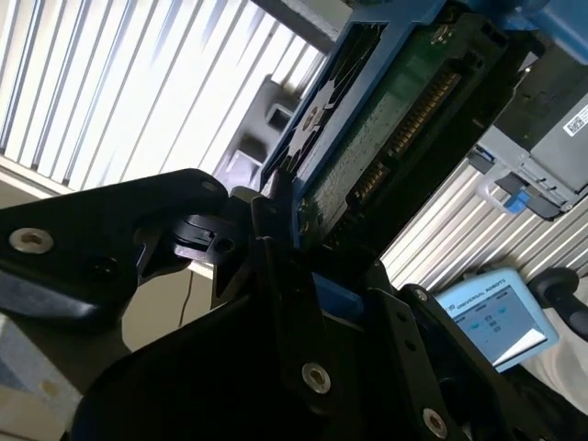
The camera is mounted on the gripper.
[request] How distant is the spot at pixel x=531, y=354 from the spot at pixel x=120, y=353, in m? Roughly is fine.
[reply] about 0.73 meters
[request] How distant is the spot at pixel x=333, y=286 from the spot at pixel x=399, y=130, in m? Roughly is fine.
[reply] about 0.05 meters
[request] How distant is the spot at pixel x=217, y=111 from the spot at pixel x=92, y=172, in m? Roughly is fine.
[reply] about 0.19 meters
